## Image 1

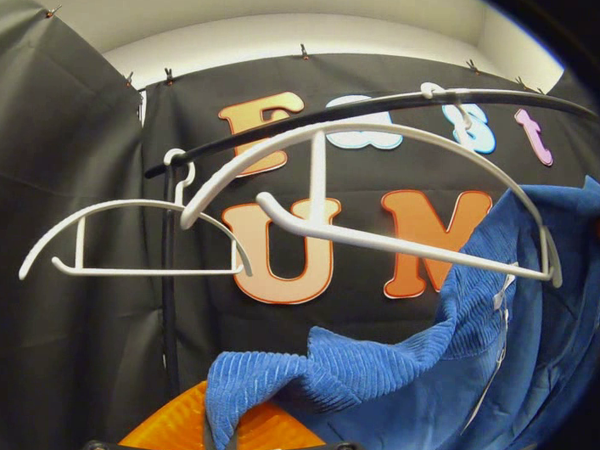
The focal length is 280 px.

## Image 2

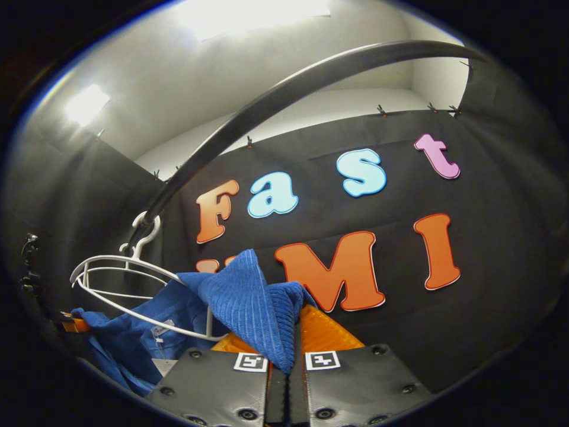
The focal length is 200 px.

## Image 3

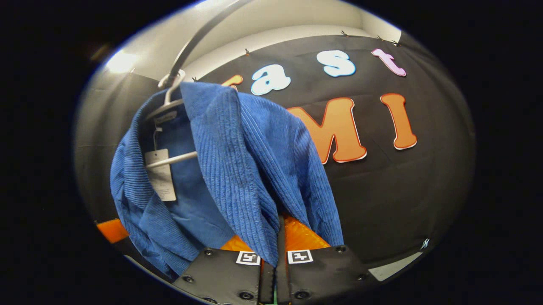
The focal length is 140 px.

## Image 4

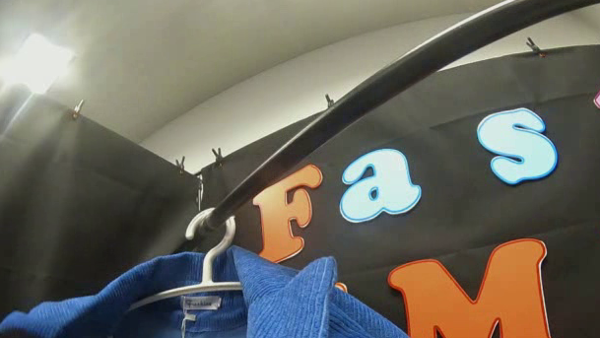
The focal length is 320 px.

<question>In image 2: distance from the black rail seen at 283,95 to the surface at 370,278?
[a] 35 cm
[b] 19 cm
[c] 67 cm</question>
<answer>[c] 67 cm</answer>
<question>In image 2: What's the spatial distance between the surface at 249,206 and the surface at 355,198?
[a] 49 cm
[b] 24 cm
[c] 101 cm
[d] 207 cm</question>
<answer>[a] 49 cm</answer>
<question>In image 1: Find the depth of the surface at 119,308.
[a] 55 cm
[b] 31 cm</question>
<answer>[a] 55 cm</answer>
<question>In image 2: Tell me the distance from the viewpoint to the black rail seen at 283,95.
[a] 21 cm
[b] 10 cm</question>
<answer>[b] 10 cm</answer>
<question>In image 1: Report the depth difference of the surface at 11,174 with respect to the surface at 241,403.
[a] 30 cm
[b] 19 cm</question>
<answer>[b] 19 cm</answer>
